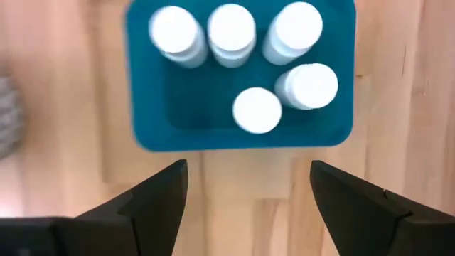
If the gripper had to move its fingertip point to the smooth white cylindrical bottle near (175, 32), what x, y, z displacement in cm along the camera axes (x right, y down, z forward) would that be? -> (-5.1, -9.5, 6.7)
